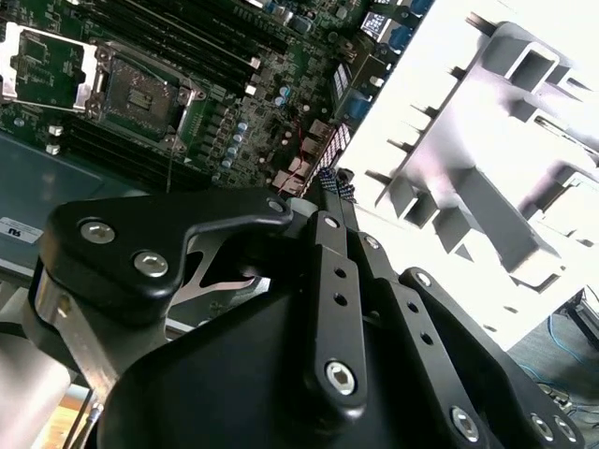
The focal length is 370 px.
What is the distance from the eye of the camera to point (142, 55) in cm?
31.0

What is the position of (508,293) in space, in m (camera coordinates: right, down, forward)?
(0.265, 0.089, 0.463)

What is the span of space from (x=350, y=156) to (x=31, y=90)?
12.26 inches

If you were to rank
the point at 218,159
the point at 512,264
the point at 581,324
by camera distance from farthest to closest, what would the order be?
the point at 581,324
the point at 218,159
the point at 512,264

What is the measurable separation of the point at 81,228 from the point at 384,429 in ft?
0.23

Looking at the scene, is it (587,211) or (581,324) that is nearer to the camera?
(587,211)

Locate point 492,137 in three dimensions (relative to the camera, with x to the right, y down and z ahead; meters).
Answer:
(0.186, -0.082, 0.352)

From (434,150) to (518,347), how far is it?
1754 mm

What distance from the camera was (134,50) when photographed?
1.012ft

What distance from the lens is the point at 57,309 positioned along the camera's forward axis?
76 millimetres

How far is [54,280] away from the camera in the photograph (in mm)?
72

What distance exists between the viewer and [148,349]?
0.225 ft

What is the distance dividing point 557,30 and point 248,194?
33.6 centimetres

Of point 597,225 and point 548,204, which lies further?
point 597,225

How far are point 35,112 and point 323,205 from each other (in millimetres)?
338

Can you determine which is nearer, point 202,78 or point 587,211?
point 202,78

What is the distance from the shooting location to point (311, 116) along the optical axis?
32.8 centimetres

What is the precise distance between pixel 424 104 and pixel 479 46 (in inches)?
2.49

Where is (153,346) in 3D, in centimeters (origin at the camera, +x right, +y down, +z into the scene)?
(-2.7, 2.3, 7.0)

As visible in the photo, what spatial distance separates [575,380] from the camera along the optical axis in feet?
5.99

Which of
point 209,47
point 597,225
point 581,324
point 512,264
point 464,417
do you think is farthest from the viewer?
point 581,324

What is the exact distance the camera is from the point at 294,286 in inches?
3.60

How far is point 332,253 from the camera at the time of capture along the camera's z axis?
10.0 centimetres
